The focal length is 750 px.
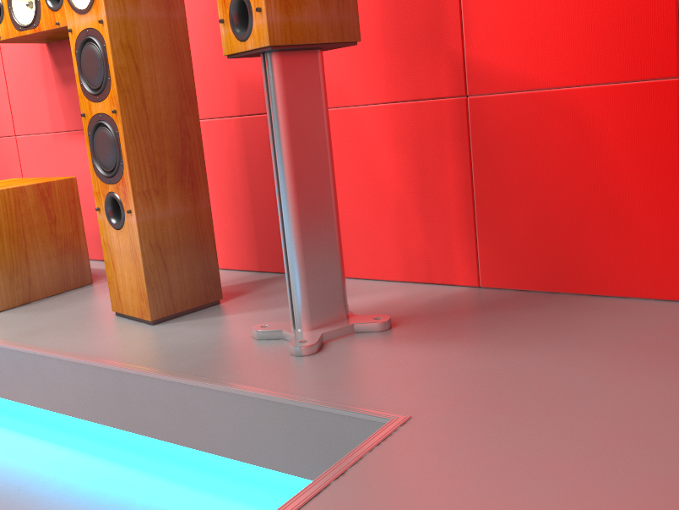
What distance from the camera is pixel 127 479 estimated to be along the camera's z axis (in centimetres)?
167

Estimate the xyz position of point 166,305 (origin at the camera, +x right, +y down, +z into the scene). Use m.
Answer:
(-0.45, 0.13, 1.96)

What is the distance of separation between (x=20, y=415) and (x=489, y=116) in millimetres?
1507

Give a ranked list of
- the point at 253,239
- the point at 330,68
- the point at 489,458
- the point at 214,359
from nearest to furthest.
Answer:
the point at 489,458
the point at 214,359
the point at 330,68
the point at 253,239

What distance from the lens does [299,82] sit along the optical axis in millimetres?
1601

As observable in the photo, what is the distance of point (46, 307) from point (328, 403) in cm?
125

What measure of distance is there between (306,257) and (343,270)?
11cm

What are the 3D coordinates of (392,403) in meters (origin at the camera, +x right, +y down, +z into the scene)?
(0.09, 0.26, 1.31)

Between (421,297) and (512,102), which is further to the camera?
(421,297)

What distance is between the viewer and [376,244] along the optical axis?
2142mm

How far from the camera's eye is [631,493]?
37.9 inches

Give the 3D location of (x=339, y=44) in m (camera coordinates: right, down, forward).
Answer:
(0.00, -0.45, 1.57)

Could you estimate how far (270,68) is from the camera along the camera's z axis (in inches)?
61.9

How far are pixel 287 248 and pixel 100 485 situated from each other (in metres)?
0.66

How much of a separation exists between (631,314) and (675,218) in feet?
0.78

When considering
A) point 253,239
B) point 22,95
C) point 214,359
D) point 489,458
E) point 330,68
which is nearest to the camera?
point 489,458

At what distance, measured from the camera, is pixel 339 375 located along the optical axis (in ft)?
4.82

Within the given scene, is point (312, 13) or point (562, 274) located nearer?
point (312, 13)

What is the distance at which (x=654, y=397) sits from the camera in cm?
123

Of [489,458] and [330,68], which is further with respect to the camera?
[330,68]

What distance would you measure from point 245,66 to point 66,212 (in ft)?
2.46

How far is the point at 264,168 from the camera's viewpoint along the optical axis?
232 cm

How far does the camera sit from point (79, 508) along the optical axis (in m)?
1.57
